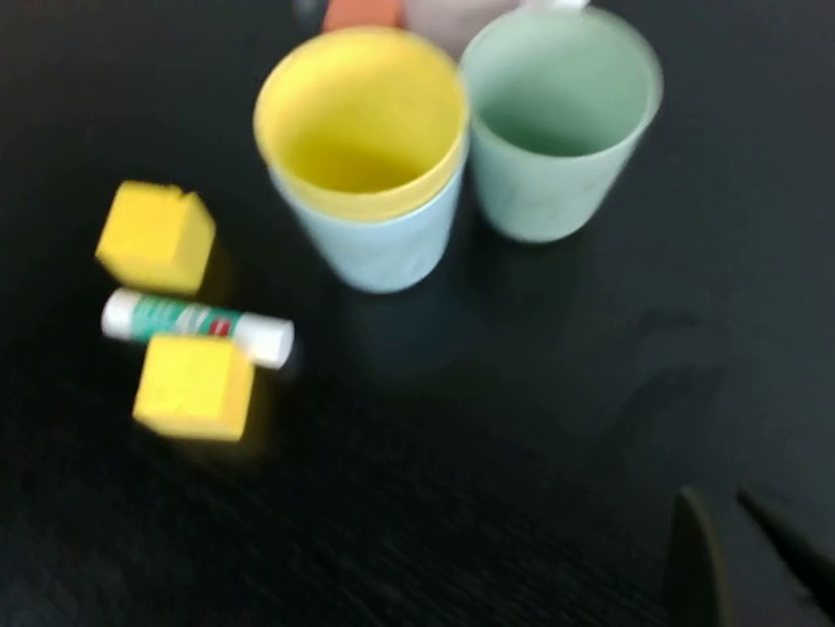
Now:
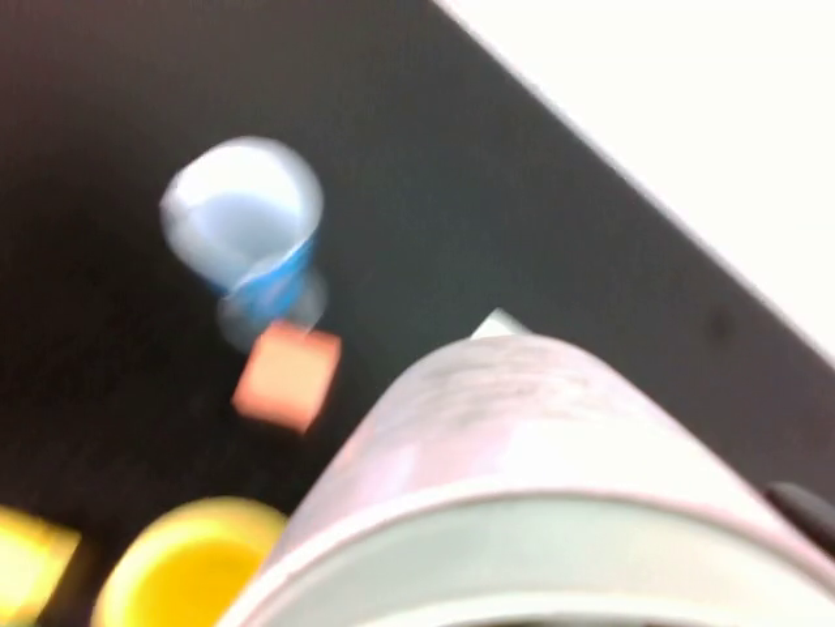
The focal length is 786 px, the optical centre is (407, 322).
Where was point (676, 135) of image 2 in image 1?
out of view
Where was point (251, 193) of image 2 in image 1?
out of view
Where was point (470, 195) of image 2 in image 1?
out of view
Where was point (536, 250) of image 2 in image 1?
out of view
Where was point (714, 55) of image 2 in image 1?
out of view
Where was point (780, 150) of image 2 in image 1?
out of view
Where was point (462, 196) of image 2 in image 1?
out of view
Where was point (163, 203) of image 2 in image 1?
out of view
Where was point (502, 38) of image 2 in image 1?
out of view
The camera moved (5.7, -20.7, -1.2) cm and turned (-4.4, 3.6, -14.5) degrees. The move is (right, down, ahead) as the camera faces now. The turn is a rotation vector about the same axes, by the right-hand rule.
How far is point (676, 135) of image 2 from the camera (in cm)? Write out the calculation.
In image 1: out of view, so can't triangulate
Depth by eye ~ 46.7 cm
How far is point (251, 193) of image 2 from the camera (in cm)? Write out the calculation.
In image 1: out of view, so can't triangulate
Depth by eye ~ 35.0 cm
